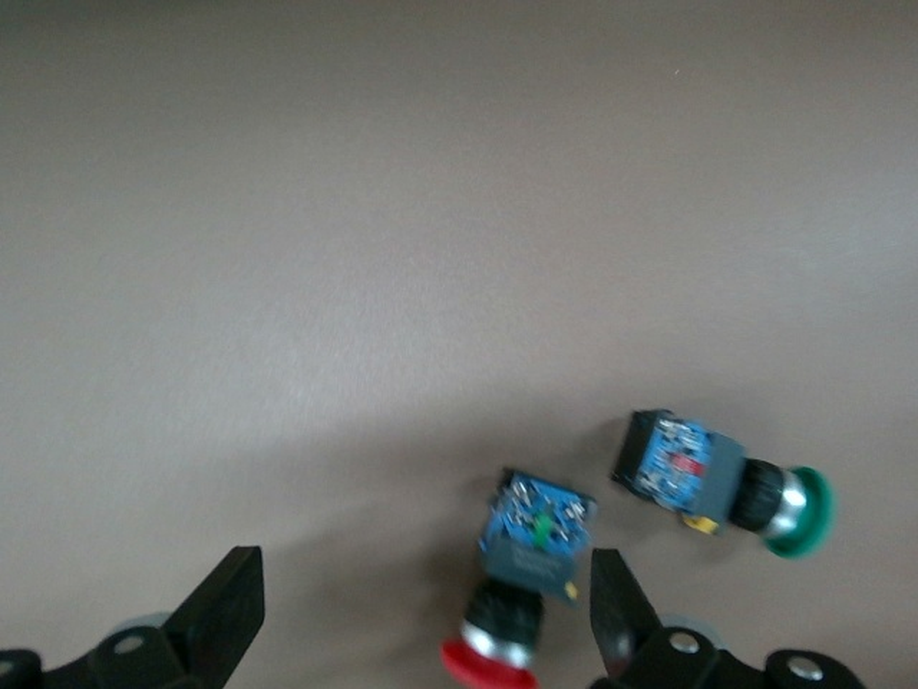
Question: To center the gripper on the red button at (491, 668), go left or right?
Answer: Right, that's it.

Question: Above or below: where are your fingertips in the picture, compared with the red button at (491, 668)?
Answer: In the picture, the fingertips are above the red button at (491, 668).

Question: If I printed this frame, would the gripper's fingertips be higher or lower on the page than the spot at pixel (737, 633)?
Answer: In the frame, the gripper's fingertips appear higher than the spot at pixel (737, 633).

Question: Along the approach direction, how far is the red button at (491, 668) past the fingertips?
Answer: 1.5 inches.

